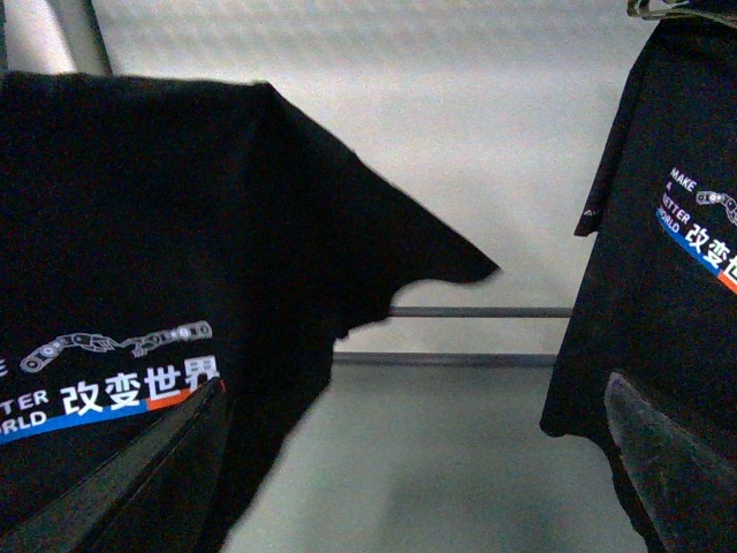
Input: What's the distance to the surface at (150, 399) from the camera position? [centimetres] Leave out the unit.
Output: 34.6
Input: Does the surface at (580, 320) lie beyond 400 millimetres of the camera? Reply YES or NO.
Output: YES
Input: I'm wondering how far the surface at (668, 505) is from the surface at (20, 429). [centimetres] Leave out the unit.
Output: 38.9
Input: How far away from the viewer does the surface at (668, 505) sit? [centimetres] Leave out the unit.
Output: 8.2
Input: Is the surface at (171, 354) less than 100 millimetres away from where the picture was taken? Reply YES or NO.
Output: NO
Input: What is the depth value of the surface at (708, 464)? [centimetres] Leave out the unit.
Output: 7.2
